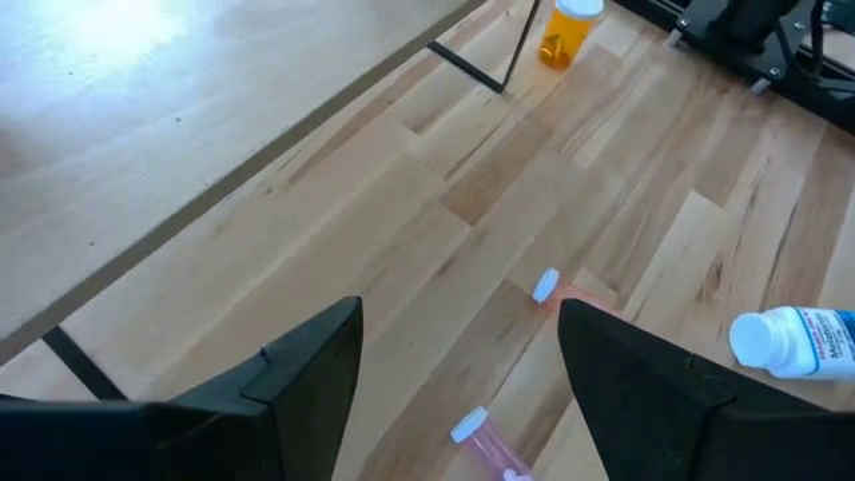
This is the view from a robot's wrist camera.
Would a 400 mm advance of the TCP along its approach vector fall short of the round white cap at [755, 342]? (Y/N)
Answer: N
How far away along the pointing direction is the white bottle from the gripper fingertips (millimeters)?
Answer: 167 mm
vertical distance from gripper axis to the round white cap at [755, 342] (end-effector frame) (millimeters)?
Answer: 122 mm down
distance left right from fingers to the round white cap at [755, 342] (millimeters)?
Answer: 231 mm to the right
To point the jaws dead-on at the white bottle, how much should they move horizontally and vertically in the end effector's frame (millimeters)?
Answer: 246 mm to the right, then 114 mm down
